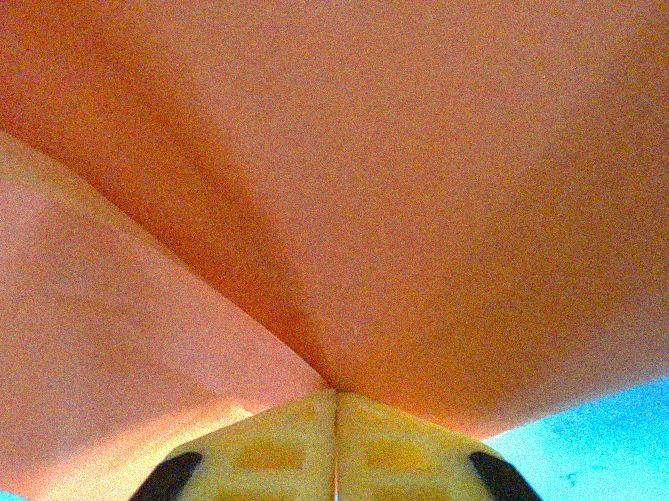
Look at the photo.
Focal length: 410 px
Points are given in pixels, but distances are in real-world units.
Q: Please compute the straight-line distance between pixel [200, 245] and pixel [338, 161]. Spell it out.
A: three centimetres
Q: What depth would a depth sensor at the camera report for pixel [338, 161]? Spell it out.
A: six centimetres
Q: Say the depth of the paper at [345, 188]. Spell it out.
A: six centimetres
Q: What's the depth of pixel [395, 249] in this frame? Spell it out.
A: seven centimetres
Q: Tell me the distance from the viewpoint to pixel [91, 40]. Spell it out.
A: six centimetres
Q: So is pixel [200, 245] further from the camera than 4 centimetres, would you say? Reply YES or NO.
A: YES
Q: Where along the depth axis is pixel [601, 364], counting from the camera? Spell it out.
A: six centimetres
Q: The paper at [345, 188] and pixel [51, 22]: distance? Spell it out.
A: five centimetres
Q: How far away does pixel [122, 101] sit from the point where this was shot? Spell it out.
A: seven centimetres
